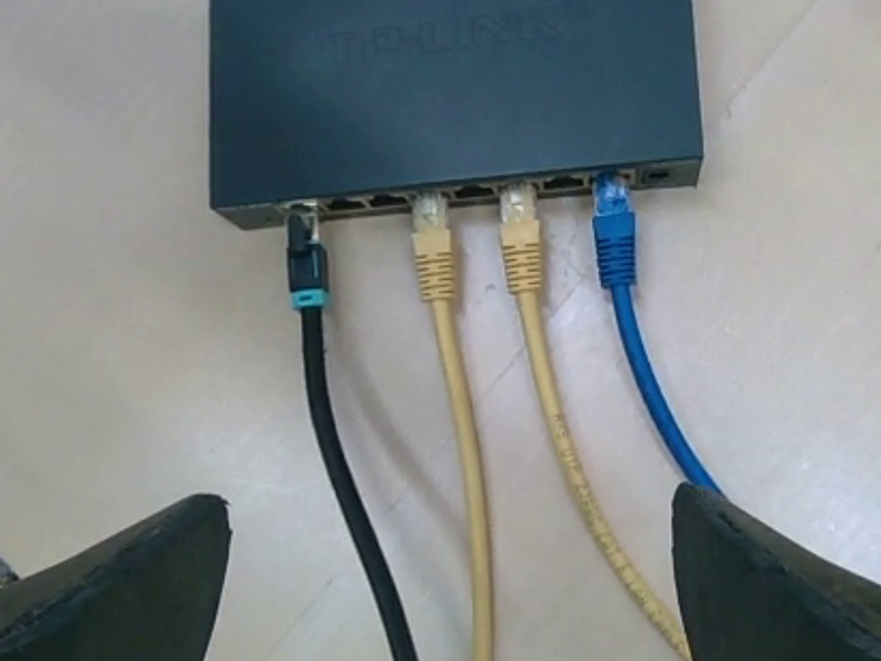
1. Forward distance along the gripper's axis, fingertips to the blue plug at x=616, y=247? (in mm) No need to be exact. Just the number.
122
2. Left or right of the gripper: the blue plug at x=616, y=247?
right
